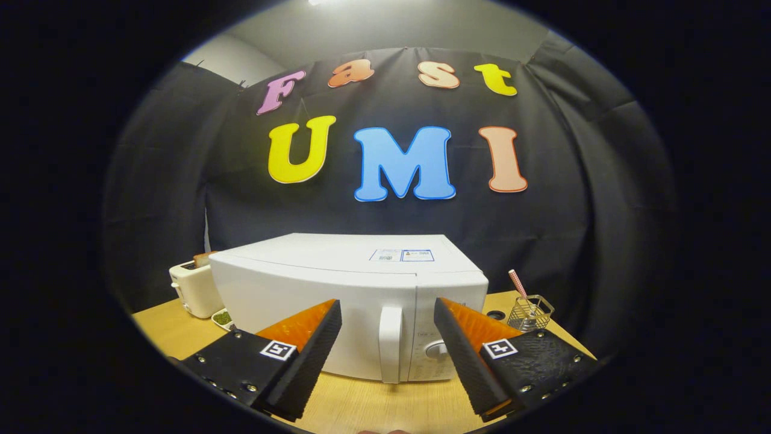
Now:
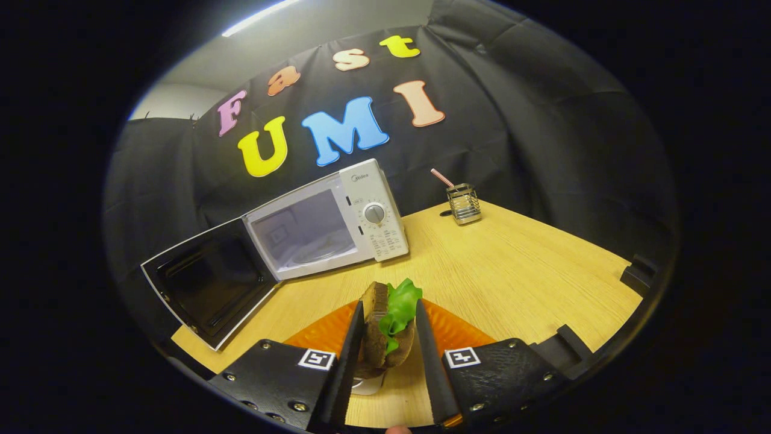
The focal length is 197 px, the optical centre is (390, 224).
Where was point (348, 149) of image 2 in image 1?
[400, 192]
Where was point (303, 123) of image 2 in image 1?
[357, 135]
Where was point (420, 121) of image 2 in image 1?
[498, 184]
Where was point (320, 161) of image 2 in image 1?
[360, 194]
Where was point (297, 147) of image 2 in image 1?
[338, 164]
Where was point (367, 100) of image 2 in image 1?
[445, 134]
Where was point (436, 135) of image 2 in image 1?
[509, 207]
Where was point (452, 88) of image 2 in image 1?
[543, 153]
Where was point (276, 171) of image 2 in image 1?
[301, 184]
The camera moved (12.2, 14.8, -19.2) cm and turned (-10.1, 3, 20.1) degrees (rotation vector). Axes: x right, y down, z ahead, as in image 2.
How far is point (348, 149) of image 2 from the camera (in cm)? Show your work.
Match in image 1: (400, 192)
Lens distortion: too large to triangulate
Depth ≈ 80.9 cm
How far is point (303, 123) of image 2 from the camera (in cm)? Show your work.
Match in image 1: (357, 135)
Lens distortion: too large to triangulate
Depth ≈ 77.0 cm
